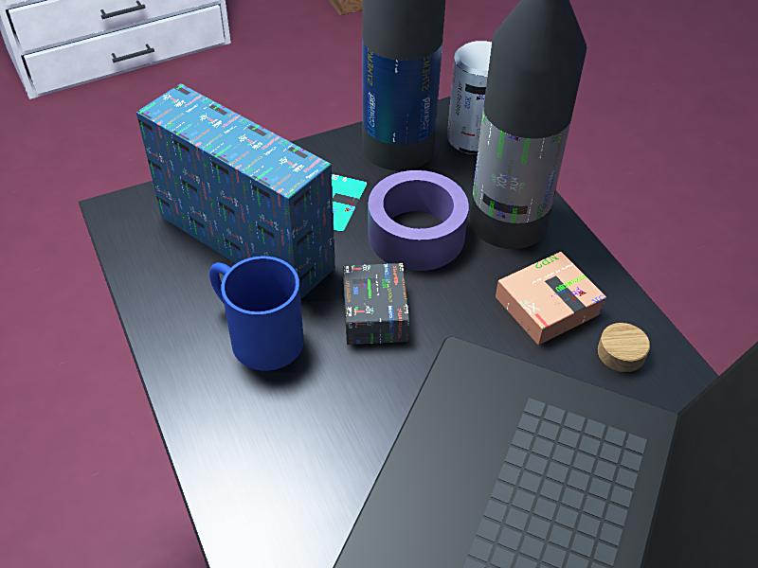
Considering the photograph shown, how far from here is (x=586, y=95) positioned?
7.939 ft

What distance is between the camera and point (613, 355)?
0.848 meters

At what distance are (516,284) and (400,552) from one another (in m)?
0.307

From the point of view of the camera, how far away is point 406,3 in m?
0.883

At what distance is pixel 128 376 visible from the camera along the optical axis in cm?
178.0

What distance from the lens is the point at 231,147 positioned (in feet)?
2.780

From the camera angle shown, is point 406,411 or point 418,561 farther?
point 406,411

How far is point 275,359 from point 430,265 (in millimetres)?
204

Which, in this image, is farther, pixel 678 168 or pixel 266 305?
pixel 678 168

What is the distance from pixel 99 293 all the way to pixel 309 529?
131.2 cm

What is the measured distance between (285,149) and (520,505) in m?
0.394

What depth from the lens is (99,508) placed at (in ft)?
5.208

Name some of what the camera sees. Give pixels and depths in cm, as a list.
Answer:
- box [550, 297]: 88.5 cm

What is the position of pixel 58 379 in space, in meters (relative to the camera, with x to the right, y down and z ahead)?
(-0.646, 0.192, 1.773)

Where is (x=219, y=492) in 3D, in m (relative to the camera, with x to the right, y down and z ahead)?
(-0.139, 0.182, 0.768)

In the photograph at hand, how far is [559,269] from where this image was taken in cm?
91.1

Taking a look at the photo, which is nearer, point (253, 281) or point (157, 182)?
point (253, 281)

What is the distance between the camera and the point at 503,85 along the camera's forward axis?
823 mm
